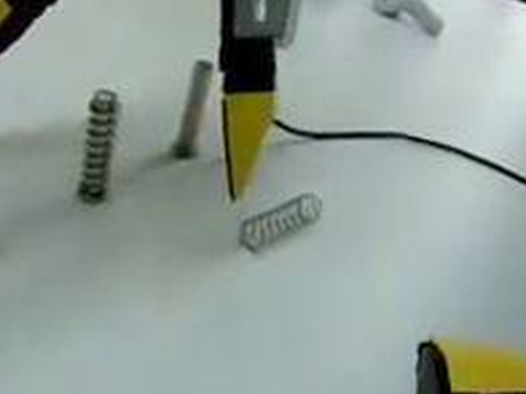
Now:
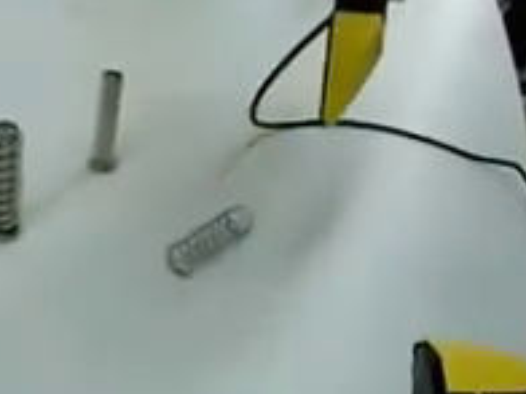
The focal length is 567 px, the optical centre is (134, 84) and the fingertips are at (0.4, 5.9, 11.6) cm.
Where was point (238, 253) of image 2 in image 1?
[305, 239]
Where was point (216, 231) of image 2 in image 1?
[287, 215]
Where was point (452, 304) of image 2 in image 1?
[501, 307]
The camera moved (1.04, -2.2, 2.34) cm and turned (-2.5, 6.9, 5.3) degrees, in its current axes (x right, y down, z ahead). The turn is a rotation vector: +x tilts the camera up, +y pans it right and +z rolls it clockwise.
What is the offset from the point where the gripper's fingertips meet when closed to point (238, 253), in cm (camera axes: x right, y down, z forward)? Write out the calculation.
In image 1: (305, 239)
Lens distortion: large, but it mostly cancels out here
Without the rotation = (305, 239) rotated by (2.5, -6.9, -5.3) degrees = (243, 196)
Parallax in y = 196 − 253 = -57 px
Pixels from centre = 196 − 84 = 112 px
Depth = (focal length × move down − pixels from centre × move ahead) ÷ parallax = (567 × (-2.2) − 112 × 2.34) ÷ (-57) = (-1247.4 − 262.08) ÷ (-57) = -1509.48 ÷ (-57) = 26.5 cm
Right of the camera ≈ 5.0 cm
Down from the camera ≈ 8.3 cm
Offset = (right, down, depth) − fingertips = (5.0, 8.3, 26.5) − (0.4, 5.9, 11.6) = (4.6, 2.4, 14.9) cm
Is that point where the fingertips would close? no
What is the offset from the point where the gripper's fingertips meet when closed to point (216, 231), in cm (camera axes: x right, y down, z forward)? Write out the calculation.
In image 1: (287, 215)
Lens distortion: small
Without the rotation = (287, 215) rotated by (2.5, -6.9, -5.3) degrees = (225, 175)
Parallax in y = 175 − 231 = -56 px
Pixels from centre = 175 − 84 = 91 px
Depth = (focal length × move down − pixels from centre × move ahead) ÷ parallax = (567 × (-2.2) − 91 × 2.34) ÷ (-56) = (-1247.4 − 212.94) ÷ (-56) = -1460.34 ÷ (-56) = 26.1 cm
Right of the camera ≈ 3.8 cm
Down from the camera ≈ 7.0 cm
Offset = (right, down, depth) − fingertips = (3.8, 7.0, 26.1) − (0.4, 5.9, 11.6) = (3.4, 1.1, 14.5) cm
Is that point where the fingertips would close? no
